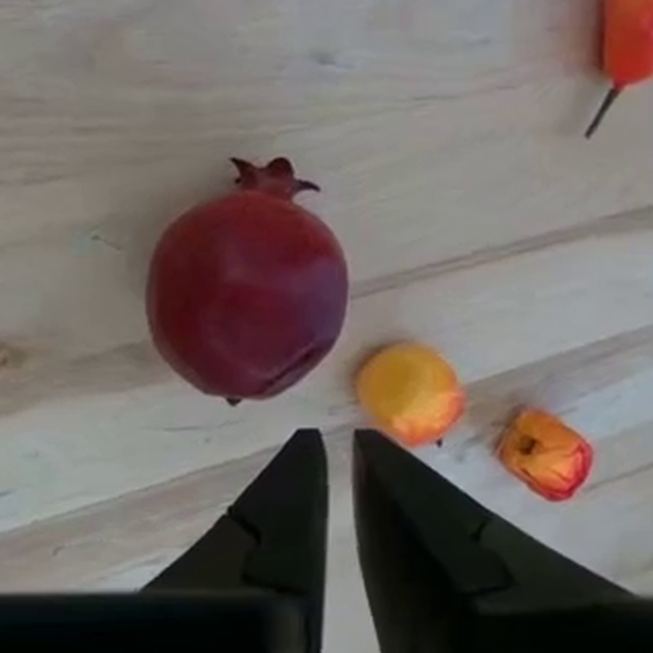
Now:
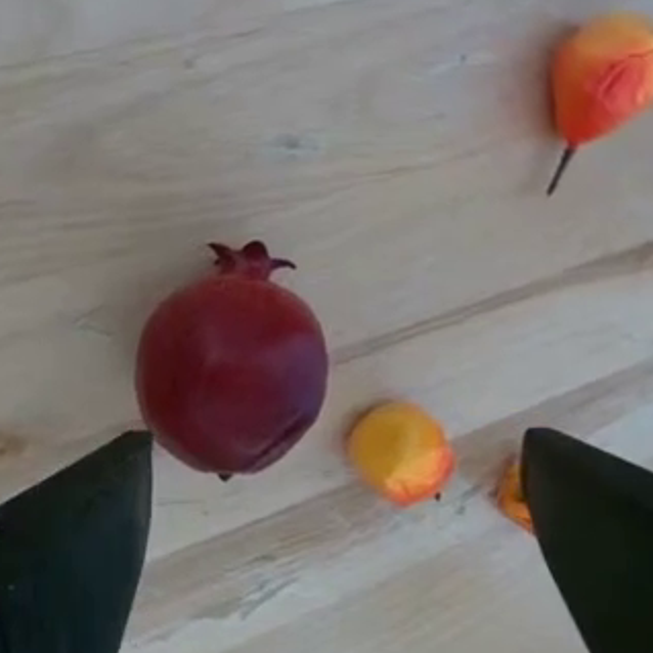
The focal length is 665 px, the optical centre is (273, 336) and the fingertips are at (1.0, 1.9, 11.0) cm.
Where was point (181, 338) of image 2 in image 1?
[198, 254]
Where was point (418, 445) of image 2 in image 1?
[430, 386]
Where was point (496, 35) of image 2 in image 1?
out of view
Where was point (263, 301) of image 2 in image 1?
[286, 222]
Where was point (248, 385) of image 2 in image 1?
[266, 308]
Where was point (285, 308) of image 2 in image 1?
[309, 230]
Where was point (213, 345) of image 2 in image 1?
[232, 263]
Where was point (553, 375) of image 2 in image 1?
[571, 327]
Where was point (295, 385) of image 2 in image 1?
[314, 311]
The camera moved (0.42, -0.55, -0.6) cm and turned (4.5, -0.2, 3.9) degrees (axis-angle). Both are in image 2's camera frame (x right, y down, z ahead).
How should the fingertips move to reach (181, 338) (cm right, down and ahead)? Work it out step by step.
In image 1: (198, 254)
Lens distortion: small
With the camera's turn undone = (198, 254) rotated by (-4.5, 0.2, -3.9) degrees = (197, 312)
Shift in y = 312 − 338 = -26 px
Pixels from centre = 312 − 336 = -24 px
Depth = (focal length × move down − pixels from centre × move ahead) / shift = (665 × (-0.55) − (-24) × (-0.6)) / (-26) = (-365.75 − 14.4) / (-26) = -380.15 / (-26) = 14.6 cm
Right of the camera = (x − centre x) × depth / focal length = (181 − 273) × 14.6 / 665 = -2.0 cm
Down from the camera = (y − centre y) × depth / focal length = (338 − 336) × 14.6 / 665 = 0.0 cm
From the fingertips = (right, down, depth) − fingertips = (-2.0, 0.0, 14.6) − (1.0, 1.9, 11.0) = (-3.0, -1.9, 3.6) cm
Would closing now pinch that exact spot? no
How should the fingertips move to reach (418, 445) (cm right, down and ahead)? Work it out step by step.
In image 1: (430, 386)
Lens distortion: small
With the camera's turn undone = (430, 386) rotated by (-4.5, 0.2, -3.9) degrees = (439, 428)
Shift in x = 439 − 418 = 21 px
Pixels from centre = 439 − 273 = 166 px
Depth = (focal length × move right − pixels from centre × move ahead) / shift = (665 × 0.42 − 166 × (-0.6)) / 21 = (279.3 − (-99.6)) / 21 = 378.9 / 21 = 18.0 cm
Right of the camera = (x − centre x) × depth / focal length = (418 − 273) × 18.0 / 665 = 3.9 cm
Down from the camera = (y − centre y) × depth / focal length = (445 − 336) × 18.0 / 665 = 3.0 cm
From the fingertips = (right, down, depth) − fingertips = (3.9, 3.0, 18.0) − (1.0, 1.9, 11.0) = (2.9, 1.1, 7.0) cm
Would closing now pinch that exact spot? no
